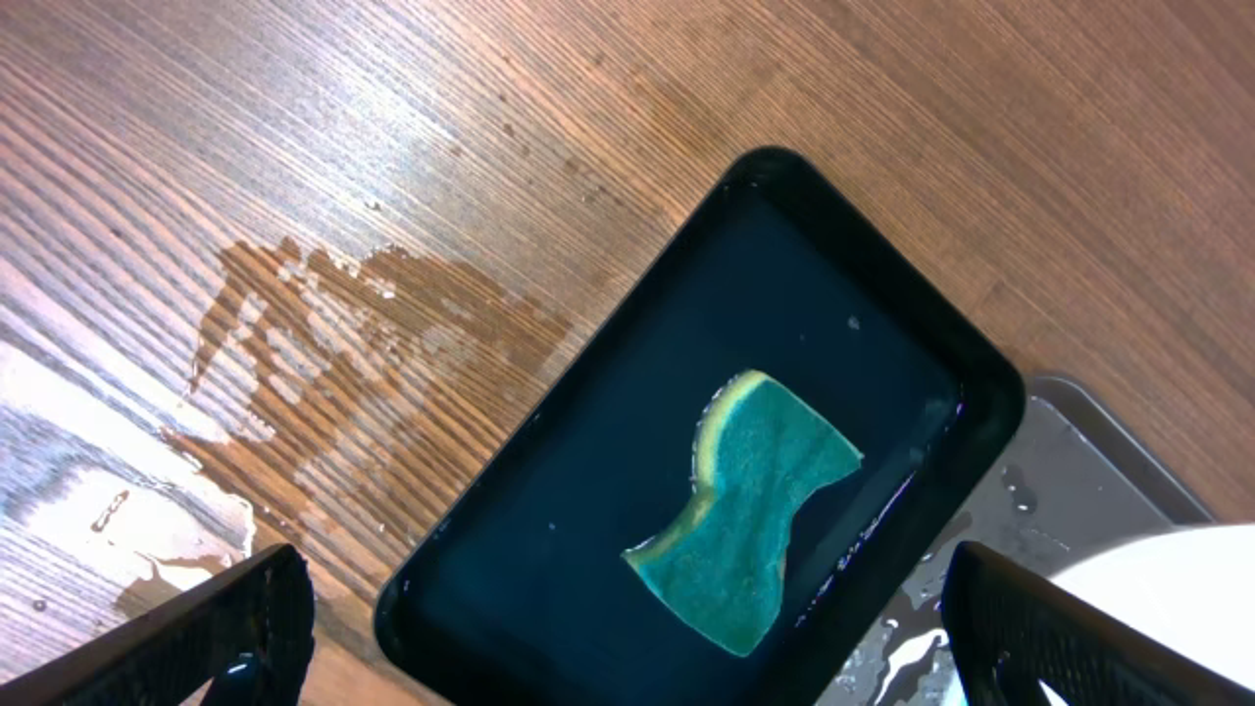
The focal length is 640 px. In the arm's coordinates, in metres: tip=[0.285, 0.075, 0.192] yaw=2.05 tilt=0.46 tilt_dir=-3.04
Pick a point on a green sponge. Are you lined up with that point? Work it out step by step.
Green sponge: at (773, 452)
Spot straight below the gripper: (547, 415)
Error right in the image ≈ 0.099 m
Error up in the image ≈ -0.014 m
Image right, in the arm's axes = (cos(yaw), sin(yaw)) = (cos(2.05), sin(2.05)) = (-0.461, 0.887)
Image up, in the arm's axes = (-sin(yaw), cos(yaw)) = (-0.887, -0.461)
Move = error right * image right + error up * image up = 0.099 * (-0.461, 0.887) + (-0.014) * (-0.887, -0.461) = (-0.033, 0.094) m
Goal = tip + move = (0.285, 0.075) + (-0.033, 0.094) = (0.252, 0.169) m
Length of the move = sqrt((-0.033)^2 + 0.094^2) = 0.100 m
Lined up (within 0.02 m)? 0.100 >= 0.02, so no
